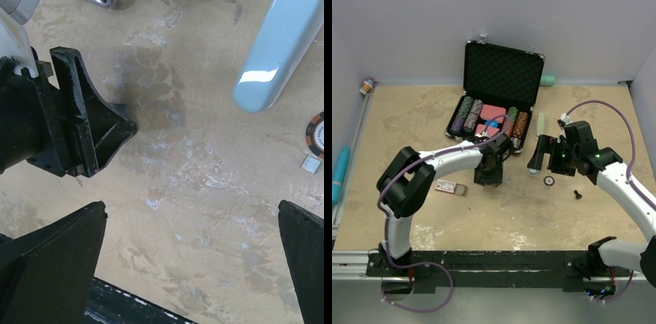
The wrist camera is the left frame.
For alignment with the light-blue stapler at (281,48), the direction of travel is right.
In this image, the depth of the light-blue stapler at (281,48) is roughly 19 centimetres.
